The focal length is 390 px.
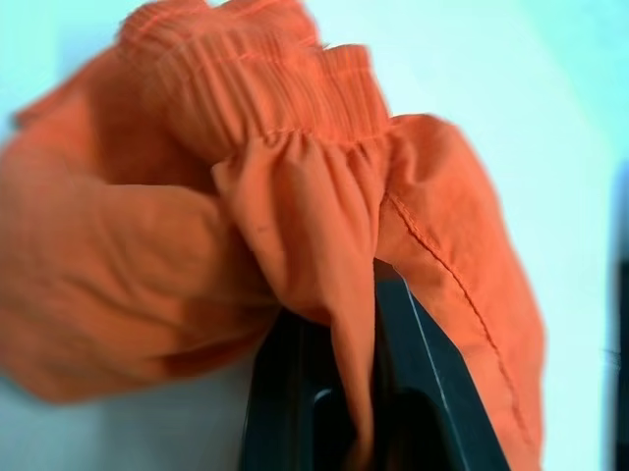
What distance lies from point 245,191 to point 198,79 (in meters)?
0.026

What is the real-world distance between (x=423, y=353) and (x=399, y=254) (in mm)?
40

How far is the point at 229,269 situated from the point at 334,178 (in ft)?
0.082

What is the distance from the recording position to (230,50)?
0.249 ft

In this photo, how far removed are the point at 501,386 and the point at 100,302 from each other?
0.323 feet

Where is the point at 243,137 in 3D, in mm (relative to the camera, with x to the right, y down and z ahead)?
(-13, -18, 73)

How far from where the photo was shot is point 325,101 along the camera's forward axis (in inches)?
3.47

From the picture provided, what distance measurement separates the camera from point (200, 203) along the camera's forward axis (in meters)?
0.068

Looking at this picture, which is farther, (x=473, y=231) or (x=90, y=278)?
(x=473, y=231)

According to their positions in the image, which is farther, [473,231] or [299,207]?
[473,231]

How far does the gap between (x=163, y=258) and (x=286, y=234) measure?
22mm

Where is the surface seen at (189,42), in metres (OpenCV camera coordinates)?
(-0.023, -0.037, 0.074)

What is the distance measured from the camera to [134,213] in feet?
0.222

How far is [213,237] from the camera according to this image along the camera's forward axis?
0.223 ft

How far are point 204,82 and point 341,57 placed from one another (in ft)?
0.130

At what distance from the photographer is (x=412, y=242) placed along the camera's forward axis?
10.0 cm

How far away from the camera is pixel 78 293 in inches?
2.72

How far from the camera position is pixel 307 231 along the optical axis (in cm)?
6.2

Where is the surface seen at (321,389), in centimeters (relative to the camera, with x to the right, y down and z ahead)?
(0.2, 2.3, 5.8)

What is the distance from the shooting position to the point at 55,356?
0.072 m
